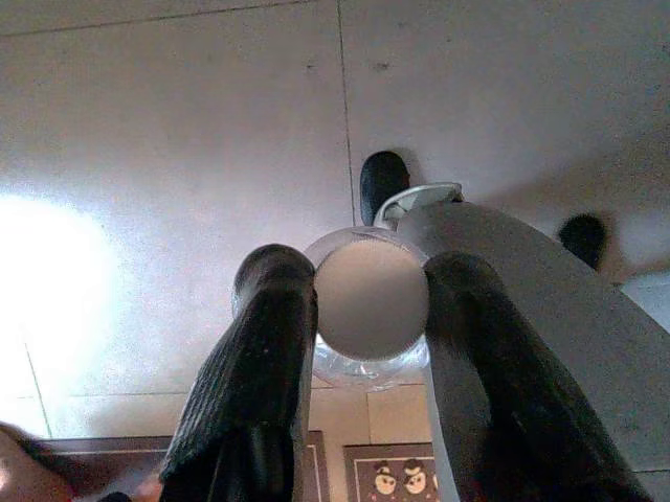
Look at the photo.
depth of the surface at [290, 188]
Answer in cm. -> 62.9 centimetres
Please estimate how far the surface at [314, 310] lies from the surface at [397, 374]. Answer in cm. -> 3.1 centimetres
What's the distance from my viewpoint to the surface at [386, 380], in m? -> 0.103 metres
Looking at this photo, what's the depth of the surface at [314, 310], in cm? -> 8.7 centimetres
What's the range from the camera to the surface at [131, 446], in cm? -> 72.1 centimetres
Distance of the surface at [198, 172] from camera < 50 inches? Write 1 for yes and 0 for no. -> 1
